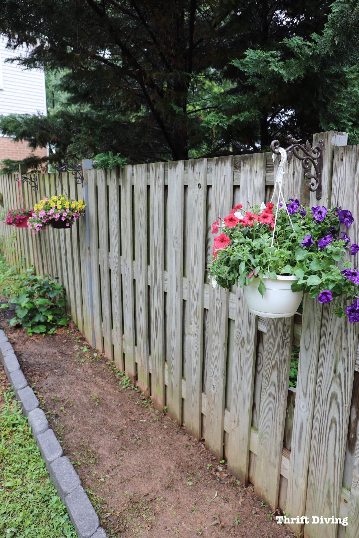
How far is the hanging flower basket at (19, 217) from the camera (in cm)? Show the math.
Opposite edges: (5, 216), (31, 216)
True span ~ 35.3 cm
Span in the image = 31 - 5 = 26 px
Focal length ~ 360 px
Depth = focal length * true span / span in the image = 360 * 35.3 / 26 = 488.8 cm
